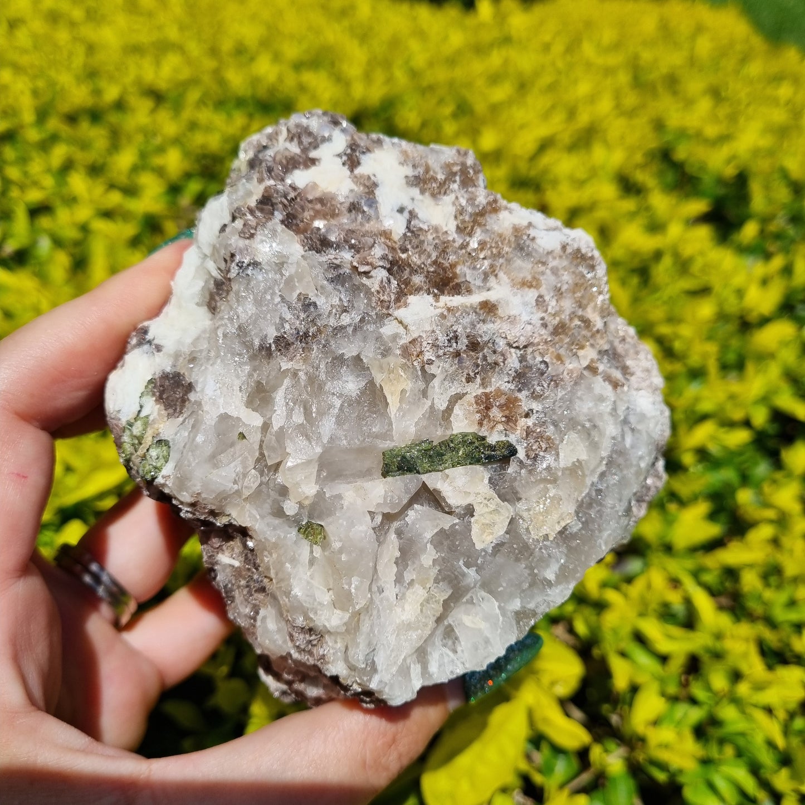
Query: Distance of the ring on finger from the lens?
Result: Looks like 212 mm.
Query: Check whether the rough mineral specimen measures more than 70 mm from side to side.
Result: Yes
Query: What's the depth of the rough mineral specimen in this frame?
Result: It's 160 mm away.
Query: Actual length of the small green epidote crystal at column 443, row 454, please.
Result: About 23 mm, I think.
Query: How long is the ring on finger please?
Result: I'd say 24 mm.
